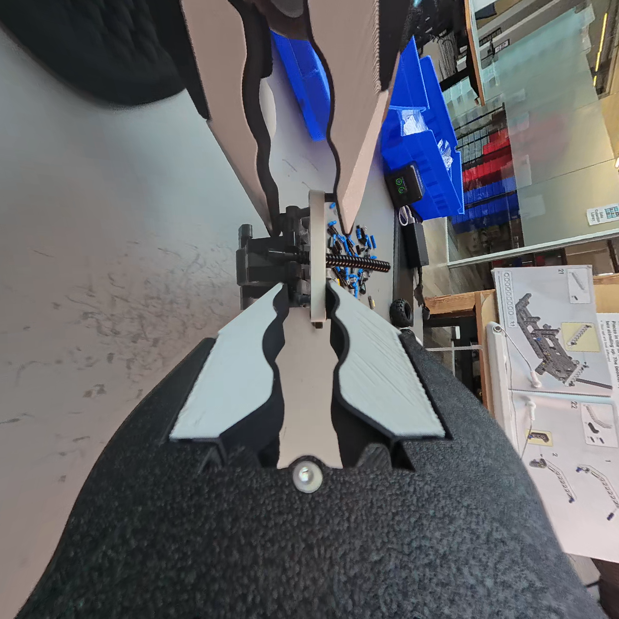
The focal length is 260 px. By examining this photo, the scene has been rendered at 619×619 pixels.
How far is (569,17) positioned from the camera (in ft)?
12.75

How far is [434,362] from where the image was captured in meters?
0.08

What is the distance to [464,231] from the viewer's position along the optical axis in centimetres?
452.3

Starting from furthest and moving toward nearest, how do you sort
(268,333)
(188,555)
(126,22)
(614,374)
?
(614,374) → (126,22) → (268,333) → (188,555)

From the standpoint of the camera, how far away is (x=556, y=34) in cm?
393.6

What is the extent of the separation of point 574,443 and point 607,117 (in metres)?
5.42

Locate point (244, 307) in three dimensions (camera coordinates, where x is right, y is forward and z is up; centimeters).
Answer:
(-4.3, 17.2, 0.1)

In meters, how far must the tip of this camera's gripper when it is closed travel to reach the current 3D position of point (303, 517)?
0.12

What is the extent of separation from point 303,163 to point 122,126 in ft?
0.69

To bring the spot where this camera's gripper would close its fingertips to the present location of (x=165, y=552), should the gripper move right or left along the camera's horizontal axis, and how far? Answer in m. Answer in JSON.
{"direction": "left", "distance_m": 0.023}

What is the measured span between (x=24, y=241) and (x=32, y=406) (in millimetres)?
90

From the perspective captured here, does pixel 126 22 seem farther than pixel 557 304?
No

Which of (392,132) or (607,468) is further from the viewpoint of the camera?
(392,132)

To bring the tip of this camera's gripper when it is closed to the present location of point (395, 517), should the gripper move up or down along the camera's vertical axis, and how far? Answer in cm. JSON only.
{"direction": "down", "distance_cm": 5.1}

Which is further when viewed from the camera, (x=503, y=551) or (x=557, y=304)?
(x=557, y=304)

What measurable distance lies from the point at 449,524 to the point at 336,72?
142 millimetres

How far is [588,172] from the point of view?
3.26 m

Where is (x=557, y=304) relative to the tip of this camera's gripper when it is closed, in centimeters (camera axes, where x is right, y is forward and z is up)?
(38.2, 24.7, -0.6)

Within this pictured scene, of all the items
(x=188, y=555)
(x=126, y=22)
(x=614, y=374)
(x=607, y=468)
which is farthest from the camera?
(x=614, y=374)

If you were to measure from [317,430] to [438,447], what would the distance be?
27.2 cm

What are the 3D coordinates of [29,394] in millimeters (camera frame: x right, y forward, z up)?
(-149, 138, -45)

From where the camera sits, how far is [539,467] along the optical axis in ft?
1.16

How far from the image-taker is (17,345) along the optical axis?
0.14m

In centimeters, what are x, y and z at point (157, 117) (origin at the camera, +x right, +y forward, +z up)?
(-12.0, 20.5, 15.2)

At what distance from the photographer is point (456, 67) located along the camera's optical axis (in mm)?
4217

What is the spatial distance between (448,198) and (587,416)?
50.2 centimetres

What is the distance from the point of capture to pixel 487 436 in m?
0.06
